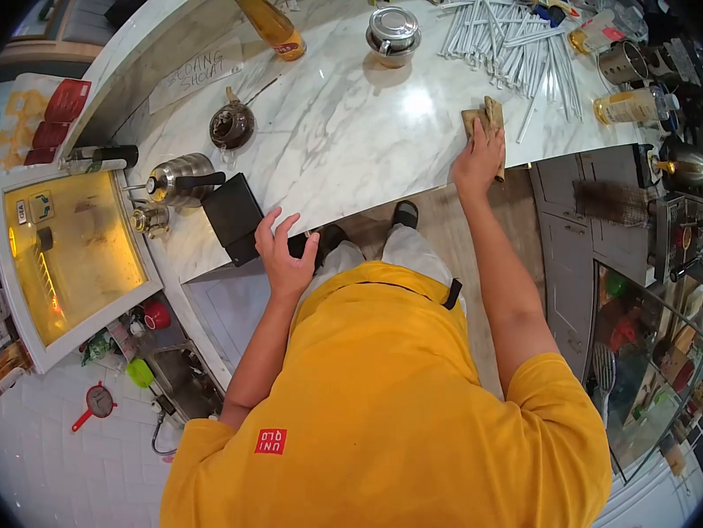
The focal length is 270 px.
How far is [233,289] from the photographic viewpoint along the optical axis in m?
0.910

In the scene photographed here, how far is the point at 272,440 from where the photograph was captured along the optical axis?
0.186 m

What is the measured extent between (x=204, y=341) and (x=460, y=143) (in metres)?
0.852

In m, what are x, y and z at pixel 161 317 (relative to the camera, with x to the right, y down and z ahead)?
(-0.589, 0.158, 0.673)

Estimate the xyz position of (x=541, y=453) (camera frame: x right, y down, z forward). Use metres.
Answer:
(0.147, 0.144, 0.129)

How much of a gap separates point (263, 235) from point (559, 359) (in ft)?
1.530

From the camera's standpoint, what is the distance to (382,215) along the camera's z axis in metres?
1.365

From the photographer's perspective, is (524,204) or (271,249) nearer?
(271,249)

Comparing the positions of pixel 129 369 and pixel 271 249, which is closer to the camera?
pixel 271 249

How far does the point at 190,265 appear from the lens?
63.7 centimetres

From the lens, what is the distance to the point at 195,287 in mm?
701

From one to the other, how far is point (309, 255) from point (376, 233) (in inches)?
41.27

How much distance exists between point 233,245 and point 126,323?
63.9 centimetres

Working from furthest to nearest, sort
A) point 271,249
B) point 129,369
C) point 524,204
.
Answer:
point 524,204 > point 129,369 > point 271,249

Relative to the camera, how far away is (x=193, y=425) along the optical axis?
26.3 centimetres

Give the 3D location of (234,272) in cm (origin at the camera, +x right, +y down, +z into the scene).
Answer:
(-42.2, 3.0, 91.5)

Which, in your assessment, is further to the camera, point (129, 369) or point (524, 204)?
point (524, 204)

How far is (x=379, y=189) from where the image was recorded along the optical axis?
522 mm

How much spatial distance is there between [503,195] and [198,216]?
136.8 centimetres

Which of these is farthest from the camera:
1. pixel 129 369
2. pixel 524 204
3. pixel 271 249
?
pixel 524 204

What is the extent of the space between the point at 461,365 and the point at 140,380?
1188 mm

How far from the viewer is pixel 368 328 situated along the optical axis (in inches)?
12.48

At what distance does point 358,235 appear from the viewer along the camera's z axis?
1445 mm
